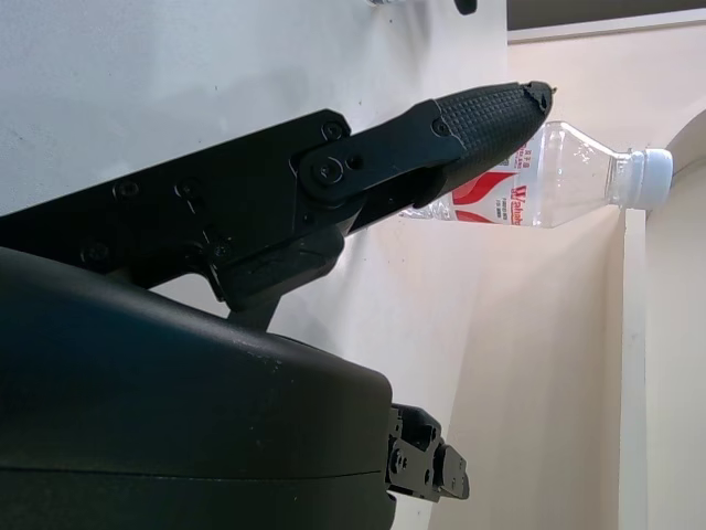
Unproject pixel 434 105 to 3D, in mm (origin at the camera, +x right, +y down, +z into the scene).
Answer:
(15, -33, 88)

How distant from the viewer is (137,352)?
0.053 metres

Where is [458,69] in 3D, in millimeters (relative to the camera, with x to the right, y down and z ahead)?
(109, -223, 489)

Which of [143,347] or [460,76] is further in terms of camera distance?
[460,76]

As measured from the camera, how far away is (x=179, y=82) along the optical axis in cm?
15.4

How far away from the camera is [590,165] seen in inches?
9.48

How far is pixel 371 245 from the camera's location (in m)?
0.319

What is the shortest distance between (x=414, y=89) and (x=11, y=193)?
1.035 ft

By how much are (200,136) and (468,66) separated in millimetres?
451

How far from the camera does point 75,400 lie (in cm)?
4.8

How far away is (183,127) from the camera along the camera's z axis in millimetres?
158

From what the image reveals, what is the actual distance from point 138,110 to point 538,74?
0.908 meters

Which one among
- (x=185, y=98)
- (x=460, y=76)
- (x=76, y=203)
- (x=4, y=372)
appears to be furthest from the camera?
(x=460, y=76)

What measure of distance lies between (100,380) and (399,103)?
12.84 inches

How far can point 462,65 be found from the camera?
1.649ft

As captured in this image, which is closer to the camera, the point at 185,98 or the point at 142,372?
the point at 142,372

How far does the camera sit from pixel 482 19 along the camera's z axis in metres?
0.575
